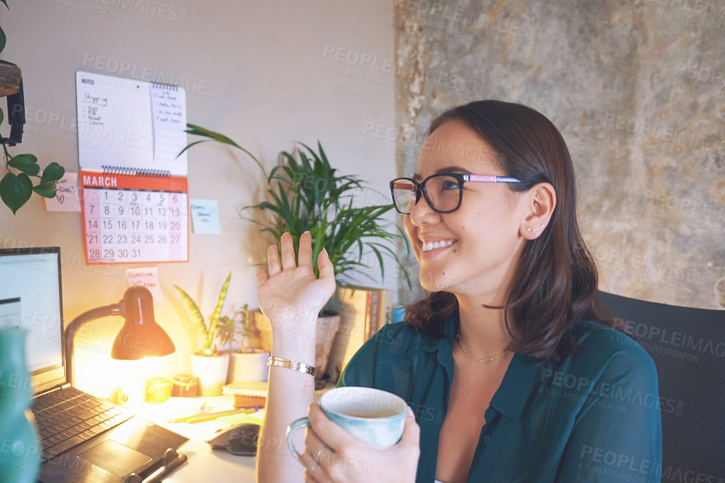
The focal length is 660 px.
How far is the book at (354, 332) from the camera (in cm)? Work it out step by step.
Edges: (339, 286), (335, 383)
Actual span across the view ≈ 33.7 cm
Span in the image = √((339 - 335)² + (383 - 286)²) = 97 px
Depth = focal length × actual span / span in the image = 660 × 33.7 / 97 = 229.3 cm
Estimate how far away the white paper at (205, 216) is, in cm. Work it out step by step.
Edges: (205, 199), (205, 234)
Actual span across the view ≈ 11.1 cm
Span in the image = 234 - 199 = 35 px
Depth = focal length × actual span / span in the image = 660 × 11.1 / 35 = 209.3 cm
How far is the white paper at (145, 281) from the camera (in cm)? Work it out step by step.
Edges: (128, 284), (159, 284)
Actual span across the view ≈ 9.6 cm
Span in the image = 159 - 128 = 31 px
Depth = focal length × actual span / span in the image = 660 × 9.6 / 31 = 204.4 cm
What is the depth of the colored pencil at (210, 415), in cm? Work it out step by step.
Edges: (169, 422), (263, 408)
Actual span across the view ≈ 25.3 cm
Span in the image = √((263 - 169)² + (422 - 408)²) = 95 px
Depth = focal length × actual span / span in the image = 660 × 25.3 / 95 = 175.8 cm
